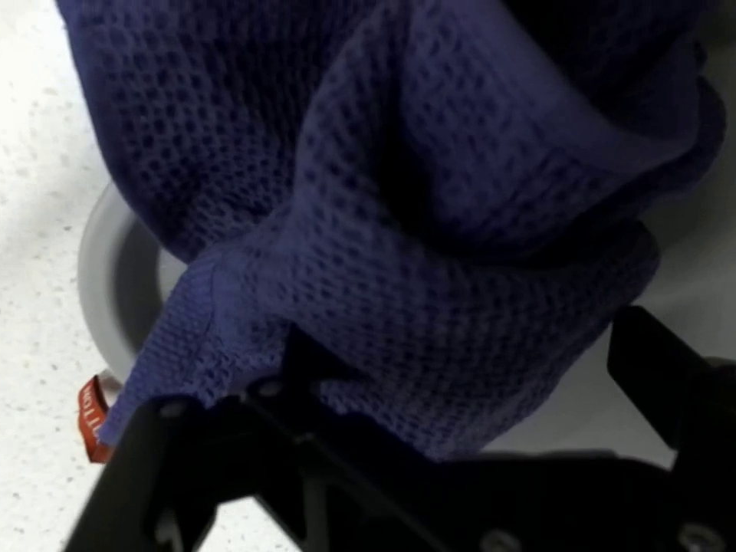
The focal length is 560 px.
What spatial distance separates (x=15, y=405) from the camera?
0.699 feet

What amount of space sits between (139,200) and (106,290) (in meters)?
0.037

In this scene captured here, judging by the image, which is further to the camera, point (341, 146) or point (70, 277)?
point (70, 277)

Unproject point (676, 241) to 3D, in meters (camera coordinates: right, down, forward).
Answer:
(0.104, -0.012, 0.189)

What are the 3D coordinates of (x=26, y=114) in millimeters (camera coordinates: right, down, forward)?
(-103, -49, 167)

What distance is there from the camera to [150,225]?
16.0 centimetres

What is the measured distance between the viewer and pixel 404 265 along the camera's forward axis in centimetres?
10.9

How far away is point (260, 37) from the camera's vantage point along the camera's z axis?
140 millimetres

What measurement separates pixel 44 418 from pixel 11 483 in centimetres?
3.9

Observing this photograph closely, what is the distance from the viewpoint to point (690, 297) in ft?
0.651

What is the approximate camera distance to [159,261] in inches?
7.25

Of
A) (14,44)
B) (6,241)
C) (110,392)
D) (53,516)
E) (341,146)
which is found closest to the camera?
(341,146)

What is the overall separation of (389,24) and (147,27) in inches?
2.48

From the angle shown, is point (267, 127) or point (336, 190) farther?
point (267, 127)

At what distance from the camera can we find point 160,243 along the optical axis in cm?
16.6

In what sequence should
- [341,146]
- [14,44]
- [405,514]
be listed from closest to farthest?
[405,514], [341,146], [14,44]

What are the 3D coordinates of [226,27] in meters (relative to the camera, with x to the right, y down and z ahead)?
(-0.034, -0.061, 0.135)

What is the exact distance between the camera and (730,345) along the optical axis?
0.207 m

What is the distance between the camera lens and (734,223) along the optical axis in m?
0.187

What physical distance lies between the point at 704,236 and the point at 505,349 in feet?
0.368

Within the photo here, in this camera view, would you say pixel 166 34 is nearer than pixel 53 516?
Yes

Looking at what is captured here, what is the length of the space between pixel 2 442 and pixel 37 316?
2.49 inches

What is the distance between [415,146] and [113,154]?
8.4 cm
